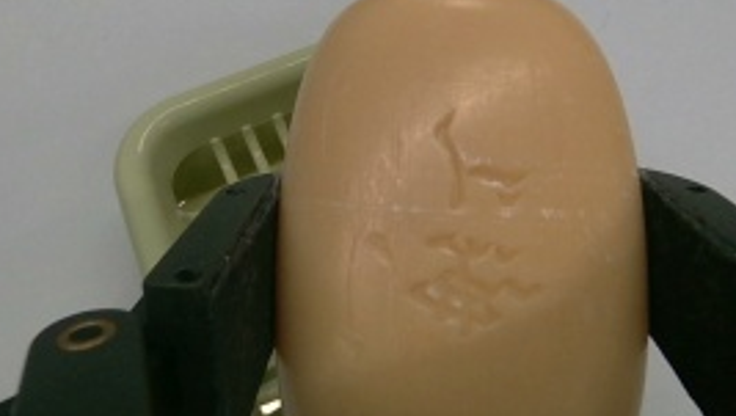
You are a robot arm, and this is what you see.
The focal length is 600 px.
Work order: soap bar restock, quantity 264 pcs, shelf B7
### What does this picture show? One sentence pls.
A close-up of a dark two-fingered gripper around an engraved tan bar of soap, with a light green slotted dish behind it.

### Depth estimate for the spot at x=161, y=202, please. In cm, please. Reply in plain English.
Depth: 14.5 cm.

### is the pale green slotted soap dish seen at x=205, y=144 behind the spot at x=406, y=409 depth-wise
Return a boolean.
True

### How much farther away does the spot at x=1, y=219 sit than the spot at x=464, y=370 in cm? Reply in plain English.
I'd say 10.2 cm.

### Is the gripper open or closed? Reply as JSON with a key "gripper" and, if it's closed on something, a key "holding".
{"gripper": "closed", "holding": "tan bar of soap"}

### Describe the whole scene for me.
A tan, rounded bar that looks like soap, with engraved markings on its face, sits between two dark gripper fingers. Behind it is a pale green slotted dish on a plain light grey surface.

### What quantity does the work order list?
264 pcs

